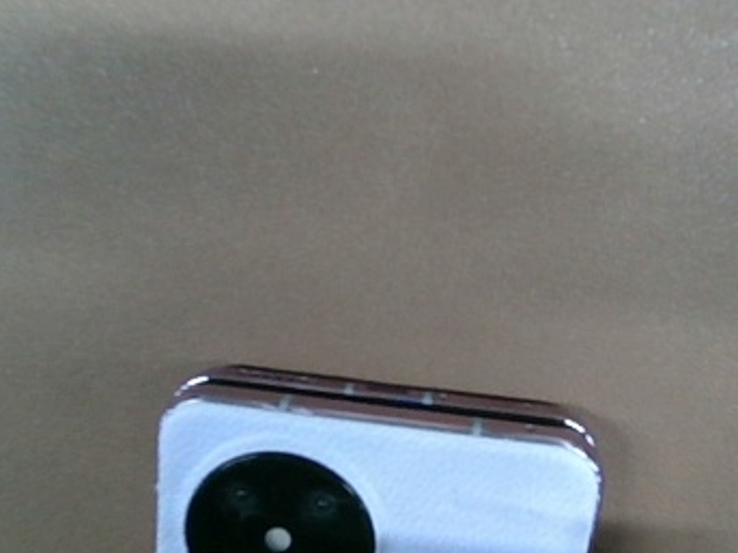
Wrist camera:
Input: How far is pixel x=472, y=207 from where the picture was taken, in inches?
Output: The camera is 5.3 inches from pixel x=472, y=207.
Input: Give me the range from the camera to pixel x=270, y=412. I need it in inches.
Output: 5.2 inches.
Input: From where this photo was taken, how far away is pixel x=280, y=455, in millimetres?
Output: 133 millimetres or so.
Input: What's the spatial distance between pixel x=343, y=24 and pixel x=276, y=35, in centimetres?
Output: About 1.1 centimetres.
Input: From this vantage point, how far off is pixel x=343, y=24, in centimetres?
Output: The depth is 13.2 centimetres.
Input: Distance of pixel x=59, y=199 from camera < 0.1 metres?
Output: Nope.
